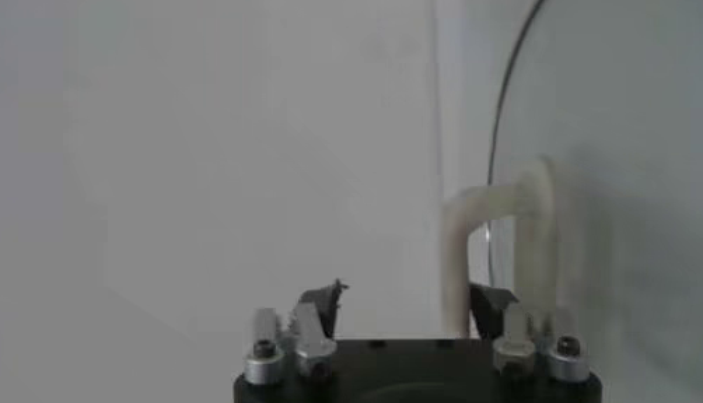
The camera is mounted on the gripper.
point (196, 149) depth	524 mm
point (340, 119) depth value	538 mm
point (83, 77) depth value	503 mm
